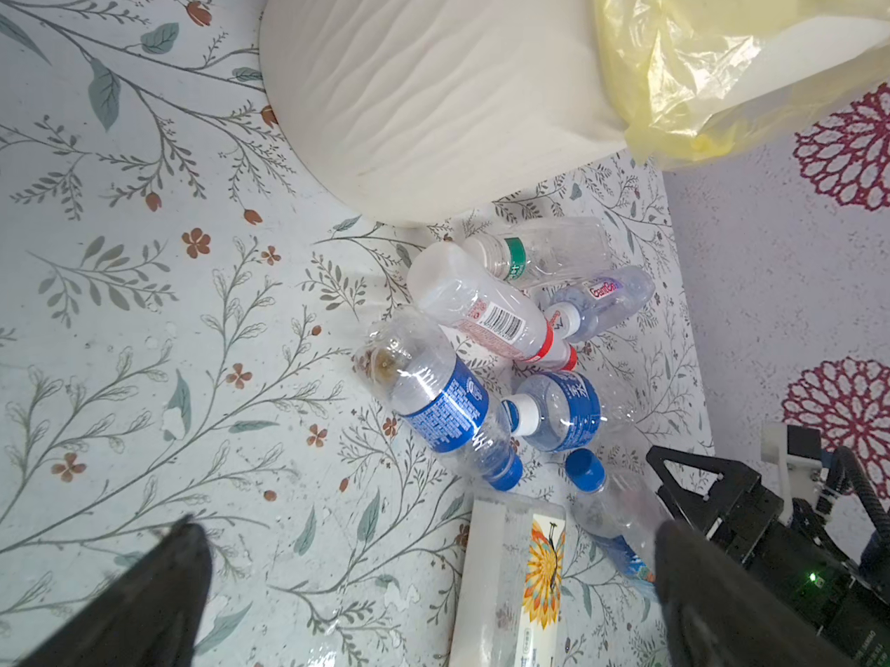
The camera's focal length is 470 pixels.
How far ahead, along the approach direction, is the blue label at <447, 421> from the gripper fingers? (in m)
Around 0.184 m.

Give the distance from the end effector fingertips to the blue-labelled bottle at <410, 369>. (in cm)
Around 22.4 cm.

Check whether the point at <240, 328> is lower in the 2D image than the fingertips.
No.

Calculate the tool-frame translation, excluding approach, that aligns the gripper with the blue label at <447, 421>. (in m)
0.009 m to the right; 0.136 m down.

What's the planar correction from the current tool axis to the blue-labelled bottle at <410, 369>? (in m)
0.016 m to the left; 0.105 m down.

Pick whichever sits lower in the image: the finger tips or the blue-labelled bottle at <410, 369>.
The finger tips.

